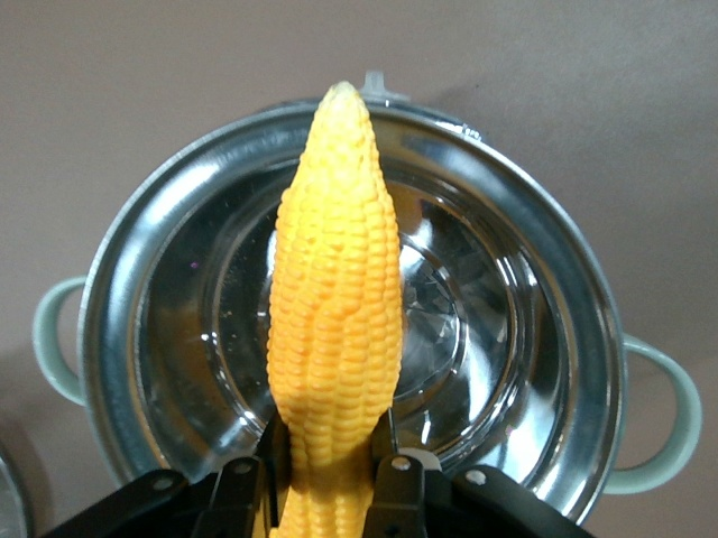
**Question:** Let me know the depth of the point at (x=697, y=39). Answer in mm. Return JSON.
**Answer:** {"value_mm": 256}

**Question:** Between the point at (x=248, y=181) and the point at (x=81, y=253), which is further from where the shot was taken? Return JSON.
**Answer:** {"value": "point at (x=81, y=253)"}

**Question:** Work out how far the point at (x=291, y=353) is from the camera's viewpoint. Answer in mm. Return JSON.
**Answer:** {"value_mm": 132}

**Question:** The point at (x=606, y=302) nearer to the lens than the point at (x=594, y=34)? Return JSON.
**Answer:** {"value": true}

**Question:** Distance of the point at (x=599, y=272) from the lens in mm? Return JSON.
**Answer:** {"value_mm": 159}

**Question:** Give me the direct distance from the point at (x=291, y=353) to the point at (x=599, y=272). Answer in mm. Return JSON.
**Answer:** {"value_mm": 115}

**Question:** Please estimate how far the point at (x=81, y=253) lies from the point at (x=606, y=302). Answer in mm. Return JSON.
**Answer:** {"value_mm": 358}

